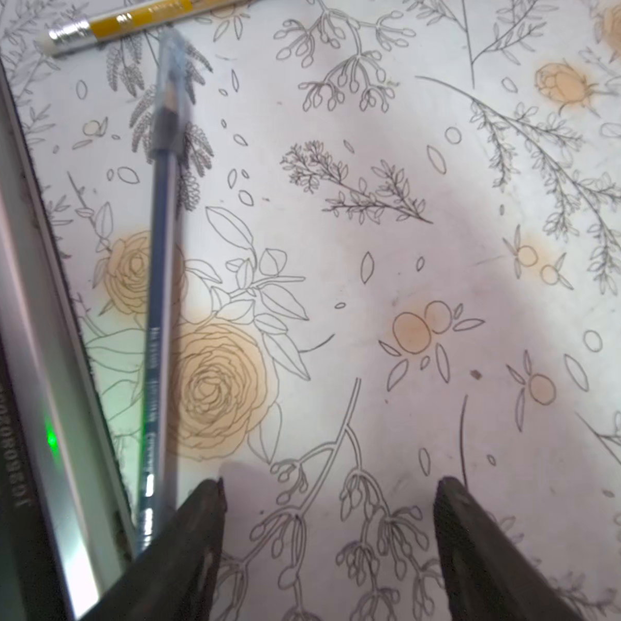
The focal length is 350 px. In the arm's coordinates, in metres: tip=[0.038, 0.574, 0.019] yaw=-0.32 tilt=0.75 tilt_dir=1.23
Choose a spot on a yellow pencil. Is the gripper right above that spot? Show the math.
Yellow pencil: pixel (114, 24)
Where the gripper would land: (329, 500)
Gap right in the image ≈ -0.083 m
Gap up in the image ≈ 0.155 m
Image right, in the arm's axes = (cos(yaw), sin(yaw)) = (cos(-0.32), sin(-0.32)) = (0.949, -0.315)
Image up, in the arm's axes = (-sin(yaw), cos(yaw)) = (0.315, 0.949)
Move = gap right × image right + gap up × image up = -0.083 × (0.949, -0.315) + 0.155 × (0.315, 0.949) = (-0.030, 0.173) m
Goal = tip + move = (0.038, 0.574) + (-0.030, 0.173) = (0.008, 0.747) m
Distance to move = √((-0.030)² + 0.173²) = 0.176 m
Lined up (within 0.02 m)? 0.176 ≥ 0.02, so no
